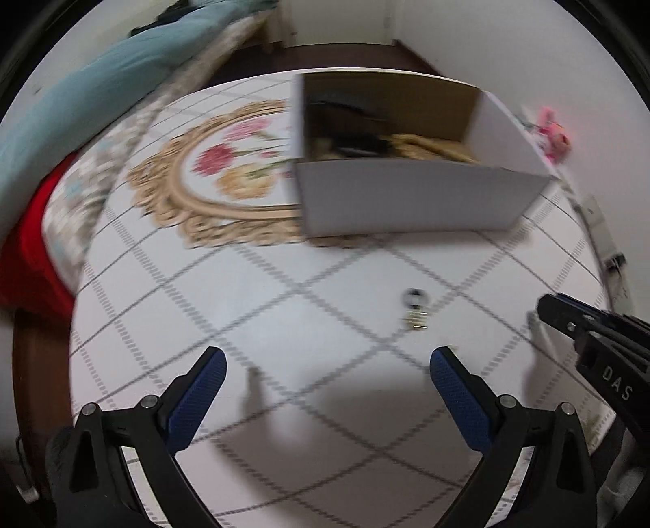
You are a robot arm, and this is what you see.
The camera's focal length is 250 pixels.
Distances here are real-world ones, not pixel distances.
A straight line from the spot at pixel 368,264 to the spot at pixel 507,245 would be 12.3 cm long.
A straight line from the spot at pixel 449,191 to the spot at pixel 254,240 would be 13.4 cm long.
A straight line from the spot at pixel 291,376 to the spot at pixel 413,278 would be 10.0 cm long.
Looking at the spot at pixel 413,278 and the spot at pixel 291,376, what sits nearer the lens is the spot at pixel 291,376.
